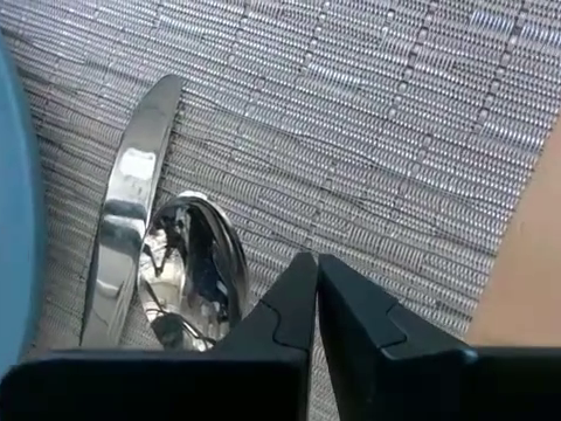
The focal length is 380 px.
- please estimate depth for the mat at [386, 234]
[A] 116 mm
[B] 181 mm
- A
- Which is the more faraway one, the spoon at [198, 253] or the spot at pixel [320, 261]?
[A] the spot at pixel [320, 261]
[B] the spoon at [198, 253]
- B
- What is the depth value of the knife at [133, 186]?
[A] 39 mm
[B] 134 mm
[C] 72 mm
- B
